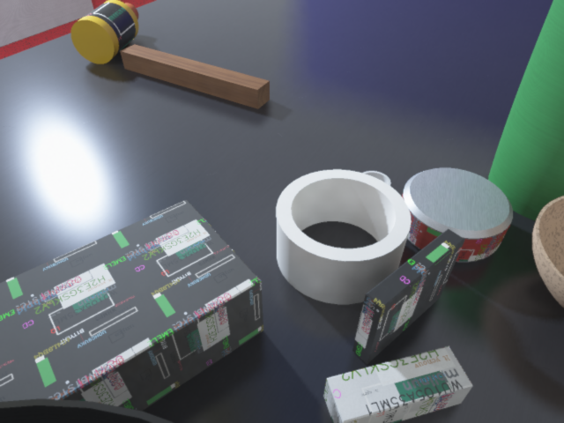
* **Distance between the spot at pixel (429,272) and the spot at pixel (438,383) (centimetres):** 6
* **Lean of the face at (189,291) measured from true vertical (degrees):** 90
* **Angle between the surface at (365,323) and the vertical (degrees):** 0
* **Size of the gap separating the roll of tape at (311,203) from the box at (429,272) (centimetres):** 2
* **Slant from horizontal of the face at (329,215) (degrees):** 90
